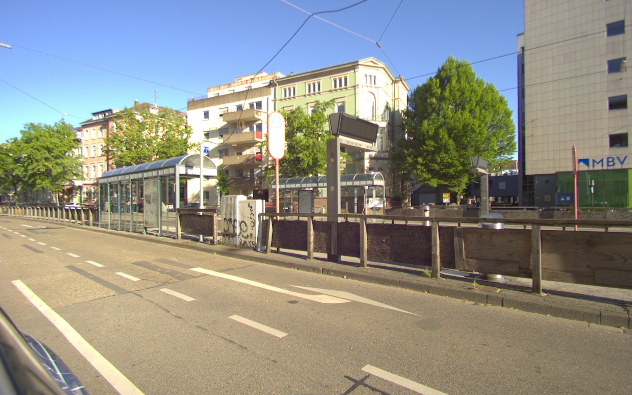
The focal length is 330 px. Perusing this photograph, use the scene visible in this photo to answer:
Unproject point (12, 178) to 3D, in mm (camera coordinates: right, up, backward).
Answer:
(-56706, 3321, -62345)

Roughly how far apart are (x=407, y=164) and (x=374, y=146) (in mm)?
22883

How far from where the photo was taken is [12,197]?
74197 mm

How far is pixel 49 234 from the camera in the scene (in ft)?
50.0

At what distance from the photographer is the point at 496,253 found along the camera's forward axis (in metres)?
4.95

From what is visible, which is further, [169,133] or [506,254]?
[169,133]

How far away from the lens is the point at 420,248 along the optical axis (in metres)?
5.71

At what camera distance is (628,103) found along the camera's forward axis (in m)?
28.9

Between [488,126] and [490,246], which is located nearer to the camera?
[490,246]

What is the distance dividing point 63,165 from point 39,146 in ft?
15.9

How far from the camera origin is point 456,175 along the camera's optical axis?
1345 inches

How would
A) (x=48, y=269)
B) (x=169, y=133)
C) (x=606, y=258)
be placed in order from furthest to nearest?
(x=169, y=133) > (x=48, y=269) > (x=606, y=258)

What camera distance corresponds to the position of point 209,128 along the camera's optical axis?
45785mm

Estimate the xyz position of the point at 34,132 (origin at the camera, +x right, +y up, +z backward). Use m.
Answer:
(-46.14, 10.32, -54.69)

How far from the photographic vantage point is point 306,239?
754 centimetres

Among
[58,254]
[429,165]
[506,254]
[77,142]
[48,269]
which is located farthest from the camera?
[77,142]

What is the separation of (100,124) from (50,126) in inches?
305

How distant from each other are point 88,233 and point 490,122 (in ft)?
105

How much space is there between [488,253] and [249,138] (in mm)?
37717

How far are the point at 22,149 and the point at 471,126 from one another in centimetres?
6250

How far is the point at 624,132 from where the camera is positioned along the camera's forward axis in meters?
29.0

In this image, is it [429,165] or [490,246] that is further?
[429,165]

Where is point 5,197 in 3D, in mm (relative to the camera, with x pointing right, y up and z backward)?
(-70798, -360, -75970)
